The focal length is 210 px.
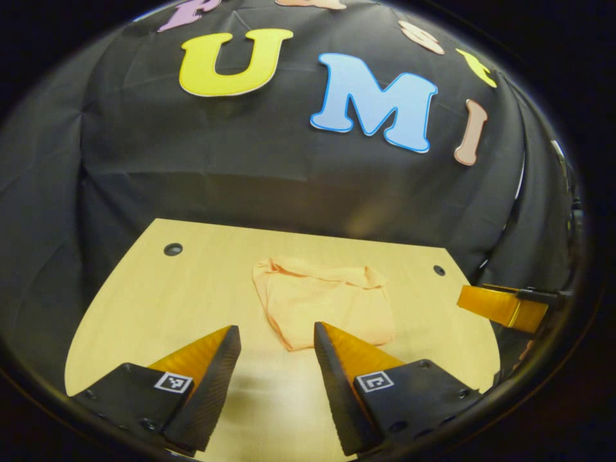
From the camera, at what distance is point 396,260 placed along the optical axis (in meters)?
0.659

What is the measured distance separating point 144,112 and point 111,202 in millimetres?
462

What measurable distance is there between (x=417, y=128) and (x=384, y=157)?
0.577ft

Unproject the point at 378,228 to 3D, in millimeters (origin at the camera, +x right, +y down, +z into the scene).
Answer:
(258, -10, 721)

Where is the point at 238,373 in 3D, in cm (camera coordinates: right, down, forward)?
(-11.5, 30.0, 27.4)

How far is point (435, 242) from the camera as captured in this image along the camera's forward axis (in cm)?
77.5

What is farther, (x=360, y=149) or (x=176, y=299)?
(x=360, y=149)

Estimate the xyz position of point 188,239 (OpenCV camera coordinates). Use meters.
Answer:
(-0.372, 0.028, 0.567)

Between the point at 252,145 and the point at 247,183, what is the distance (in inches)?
5.44

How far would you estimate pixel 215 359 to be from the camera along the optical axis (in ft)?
0.294

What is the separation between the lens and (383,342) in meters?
0.374

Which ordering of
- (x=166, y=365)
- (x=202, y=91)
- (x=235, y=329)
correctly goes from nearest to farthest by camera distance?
(x=166, y=365) → (x=235, y=329) → (x=202, y=91)

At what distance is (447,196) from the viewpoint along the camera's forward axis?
26.07 inches

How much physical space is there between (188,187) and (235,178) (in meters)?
0.173

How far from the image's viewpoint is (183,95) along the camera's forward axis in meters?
0.437

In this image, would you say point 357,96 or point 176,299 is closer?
point 176,299

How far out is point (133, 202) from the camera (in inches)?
23.05

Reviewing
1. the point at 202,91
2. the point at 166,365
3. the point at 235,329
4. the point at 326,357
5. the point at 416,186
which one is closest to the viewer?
the point at 166,365

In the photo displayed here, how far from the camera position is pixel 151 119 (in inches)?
17.69

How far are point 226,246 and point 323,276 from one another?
299mm

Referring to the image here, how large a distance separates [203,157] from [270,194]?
10.28 inches

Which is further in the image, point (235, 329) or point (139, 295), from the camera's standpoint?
point (139, 295)

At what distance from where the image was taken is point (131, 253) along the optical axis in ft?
1.453
